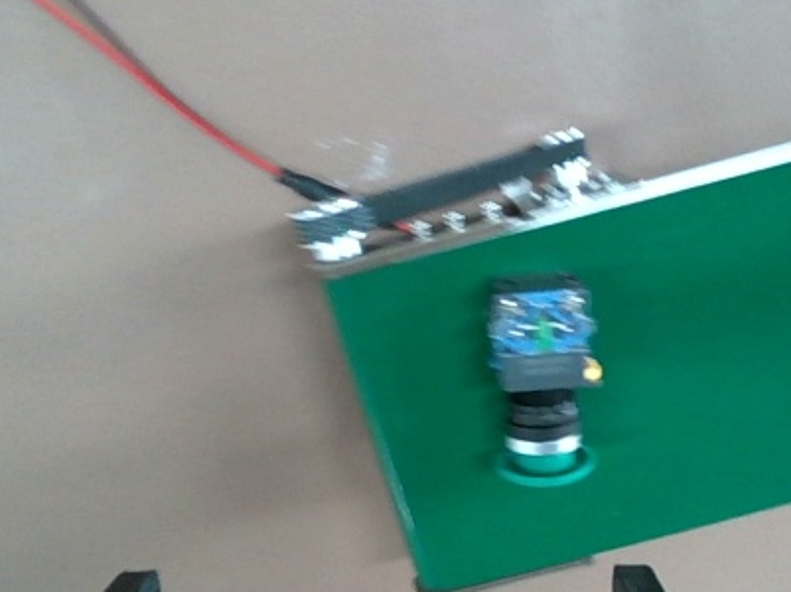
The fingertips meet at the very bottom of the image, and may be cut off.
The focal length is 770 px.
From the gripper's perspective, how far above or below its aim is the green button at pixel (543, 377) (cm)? Up 1.9cm
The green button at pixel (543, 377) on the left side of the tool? No
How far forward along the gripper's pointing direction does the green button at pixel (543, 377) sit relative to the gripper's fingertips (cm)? ~13.5cm
